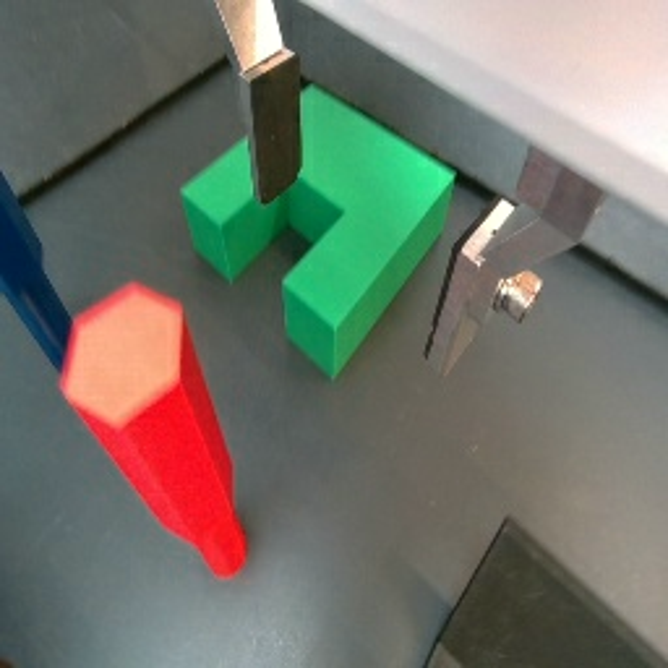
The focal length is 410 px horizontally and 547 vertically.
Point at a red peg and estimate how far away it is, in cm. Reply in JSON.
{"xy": [131, 371], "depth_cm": 7.3}
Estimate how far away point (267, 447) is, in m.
0.174
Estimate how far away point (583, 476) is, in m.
0.171
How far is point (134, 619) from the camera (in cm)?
14.3
